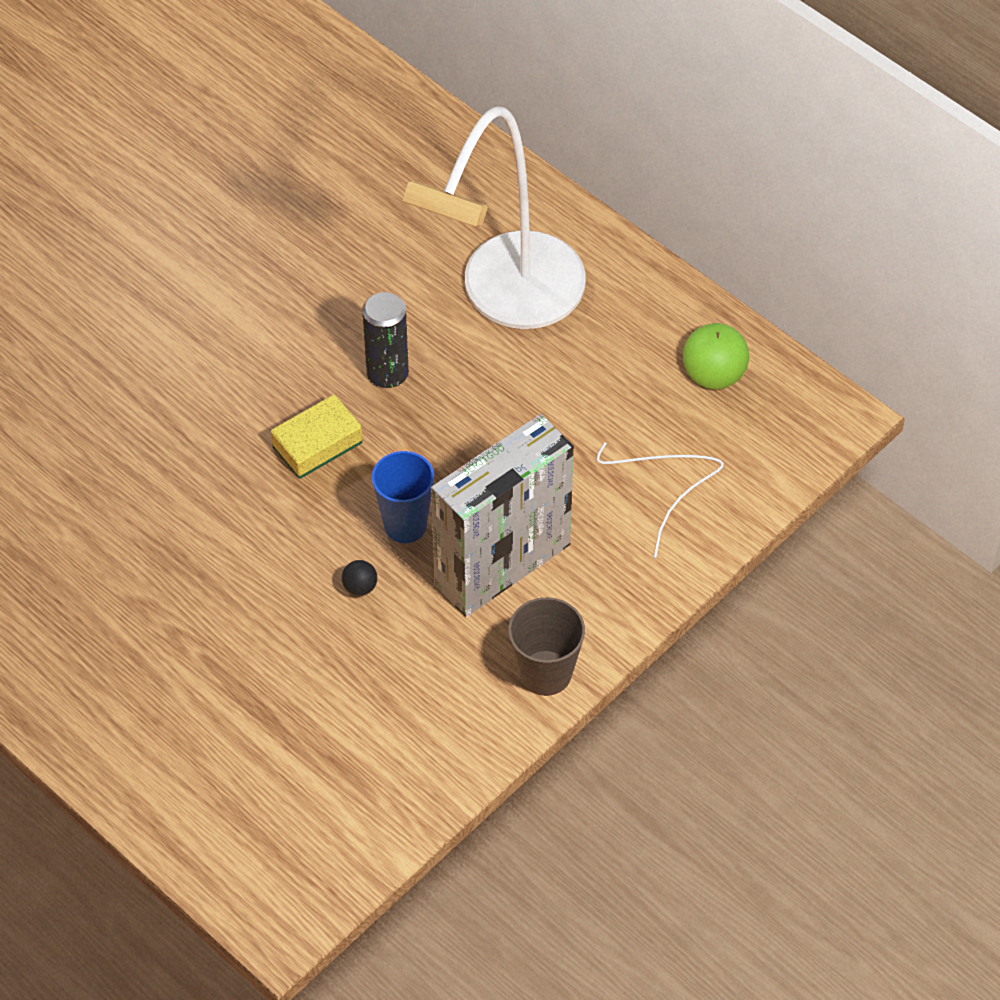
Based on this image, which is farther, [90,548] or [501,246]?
[501,246]

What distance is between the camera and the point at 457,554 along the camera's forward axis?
3.26m

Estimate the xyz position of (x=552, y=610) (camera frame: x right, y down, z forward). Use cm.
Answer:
(6.0, 12.7, 327.1)

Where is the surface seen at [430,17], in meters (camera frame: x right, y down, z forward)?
(-0.107, -0.745, 4.392)

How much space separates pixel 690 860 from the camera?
3959 millimetres

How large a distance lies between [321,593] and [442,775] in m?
0.29

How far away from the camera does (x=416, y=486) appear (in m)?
3.40

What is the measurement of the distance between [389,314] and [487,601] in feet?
1.22

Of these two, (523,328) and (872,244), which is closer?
(523,328)

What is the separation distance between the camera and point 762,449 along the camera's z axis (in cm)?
349.5

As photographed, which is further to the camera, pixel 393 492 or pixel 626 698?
pixel 626 698

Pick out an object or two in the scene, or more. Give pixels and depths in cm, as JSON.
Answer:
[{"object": "cup", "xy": [403, 494], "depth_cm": 342.1}, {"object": "ball", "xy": [359, 577], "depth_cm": 334.2}]

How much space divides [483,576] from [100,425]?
1.792 feet

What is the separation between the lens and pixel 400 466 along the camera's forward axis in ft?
11.10

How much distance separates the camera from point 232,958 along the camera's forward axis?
3.11 metres

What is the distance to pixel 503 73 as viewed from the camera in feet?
14.24

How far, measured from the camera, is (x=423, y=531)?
3.42 m

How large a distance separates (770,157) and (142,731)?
1.29 metres
